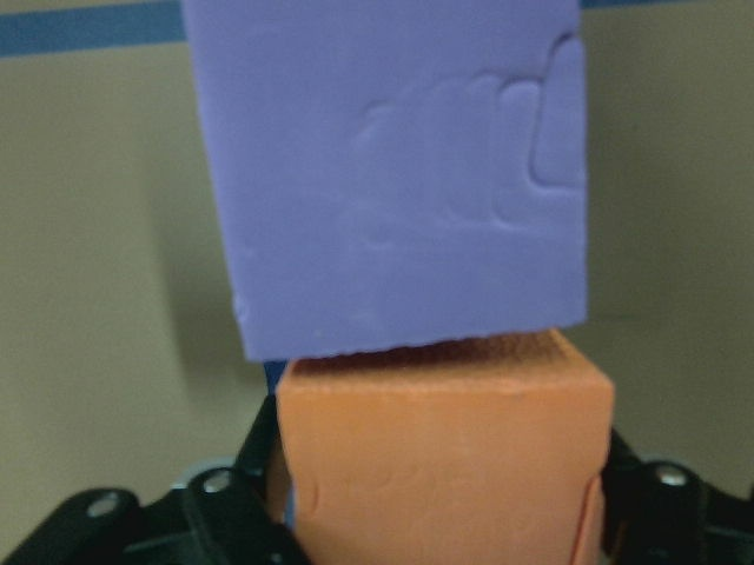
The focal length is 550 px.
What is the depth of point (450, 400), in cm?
9.5
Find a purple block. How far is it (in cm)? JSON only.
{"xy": [401, 177], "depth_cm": 7.6}
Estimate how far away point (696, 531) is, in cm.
8.5
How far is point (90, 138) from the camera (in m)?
0.146
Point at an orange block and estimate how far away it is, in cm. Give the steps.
Location: (448, 460)
Edge pixels: (283, 447), (608, 447)
Apparent size = 608 - 283 = 325 px
Physical size ≈ 5.8 cm
Depth = focal length · physical size / apparent size = 550 · 5.8 / 325 = 9.8 cm
